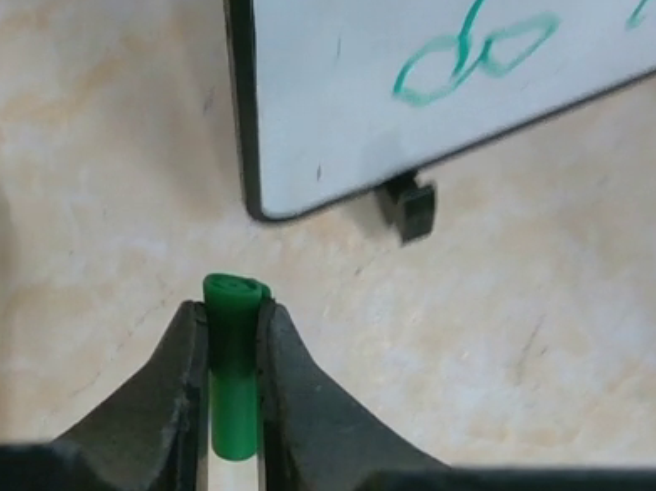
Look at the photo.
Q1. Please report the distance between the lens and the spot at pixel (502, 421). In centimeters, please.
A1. approx. 32 cm

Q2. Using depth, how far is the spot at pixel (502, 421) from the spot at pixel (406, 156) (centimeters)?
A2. approx. 13 cm

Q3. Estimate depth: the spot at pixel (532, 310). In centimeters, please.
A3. approx. 32 cm

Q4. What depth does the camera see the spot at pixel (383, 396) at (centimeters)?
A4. approx. 30 cm

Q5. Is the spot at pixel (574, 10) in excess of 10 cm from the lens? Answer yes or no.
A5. yes

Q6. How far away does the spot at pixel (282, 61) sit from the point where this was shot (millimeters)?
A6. approx. 184 mm

